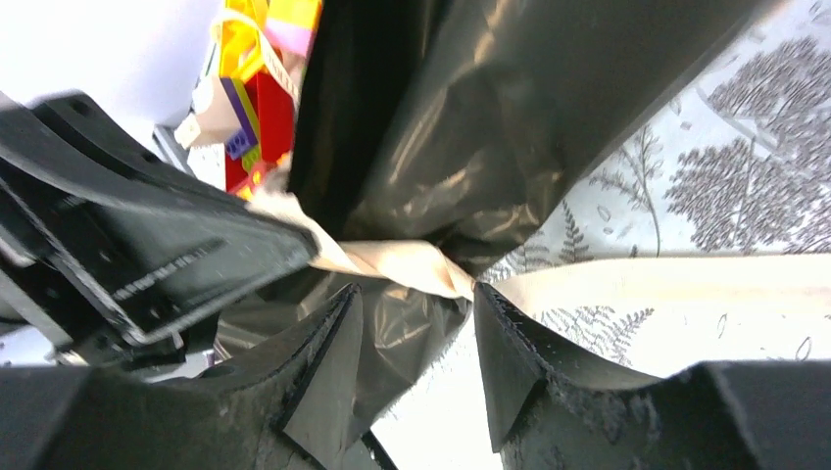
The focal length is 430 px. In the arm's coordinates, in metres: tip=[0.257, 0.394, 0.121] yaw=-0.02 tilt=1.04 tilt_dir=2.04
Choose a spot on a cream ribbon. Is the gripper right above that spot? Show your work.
Cream ribbon: pixel (783, 281)
Going straight down, the gripper lands at: (547, 269)
Error right in the picture: about 0.102 m
Error up in the picture: about -0.001 m
Picture right, in the arm's axes = (cos(yaw), sin(yaw)) = (cos(-0.02), sin(-0.02)) = (1.000, -0.020)
Picture up, in the arm's axes = (-sin(yaw), cos(yaw)) = (0.020, 1.000)
Move = error right * picture right + error up * picture up = 0.102 * (1.000, -0.020) + (-0.001) * (0.020, 1.000) = (0.102, -0.003) m
New position = tip + move = (0.257, 0.394) + (0.102, -0.003) = (0.359, 0.391) m
Distance to move = sqrt(0.102^2 + (-0.003)^2) = 0.102 m
Lined up (within 0.02 m)? 0.102 >= 0.02, so no
